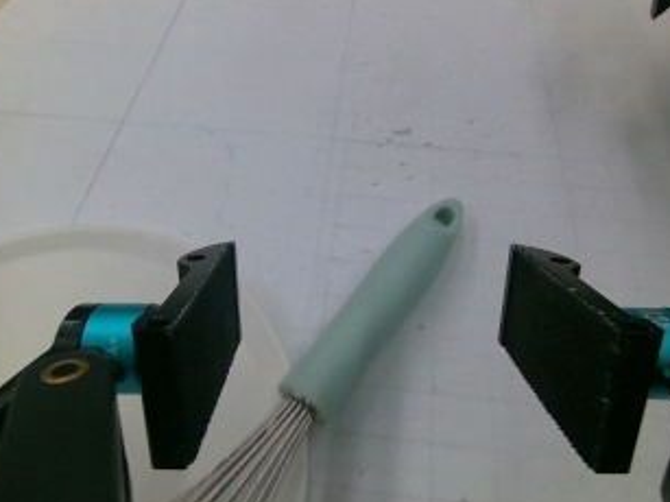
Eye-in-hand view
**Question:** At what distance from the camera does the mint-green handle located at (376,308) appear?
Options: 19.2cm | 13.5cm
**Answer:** 19.2cm

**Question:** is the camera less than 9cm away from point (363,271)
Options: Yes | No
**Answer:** No

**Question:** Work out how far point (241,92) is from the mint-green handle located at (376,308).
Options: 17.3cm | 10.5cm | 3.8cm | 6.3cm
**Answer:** 17.3cm

